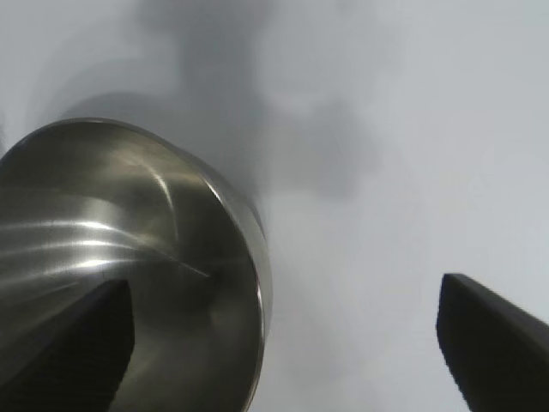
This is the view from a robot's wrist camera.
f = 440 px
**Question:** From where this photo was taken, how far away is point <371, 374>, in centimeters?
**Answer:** That's 29.0 cm.

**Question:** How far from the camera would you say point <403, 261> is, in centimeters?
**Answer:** It's 28.4 cm away.

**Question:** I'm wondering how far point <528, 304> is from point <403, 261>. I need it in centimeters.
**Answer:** Estimated: 7.5 cm.

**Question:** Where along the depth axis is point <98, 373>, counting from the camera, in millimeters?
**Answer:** 101 mm.

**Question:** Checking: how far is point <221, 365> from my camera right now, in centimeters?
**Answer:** Its depth is about 28.4 cm.

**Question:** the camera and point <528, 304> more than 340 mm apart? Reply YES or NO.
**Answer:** NO

